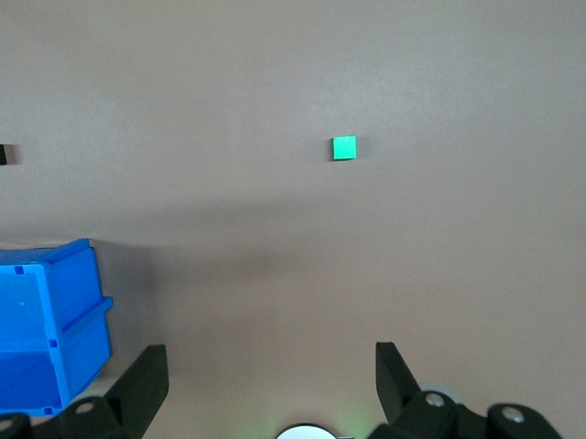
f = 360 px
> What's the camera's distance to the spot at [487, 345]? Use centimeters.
64.3 cm.
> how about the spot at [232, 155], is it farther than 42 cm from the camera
Yes.
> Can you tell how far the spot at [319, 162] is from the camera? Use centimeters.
59.2 cm.
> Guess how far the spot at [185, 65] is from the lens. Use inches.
22.5 in.
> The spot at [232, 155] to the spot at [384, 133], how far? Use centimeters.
25.4 cm.
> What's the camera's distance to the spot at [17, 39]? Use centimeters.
57.7 cm.
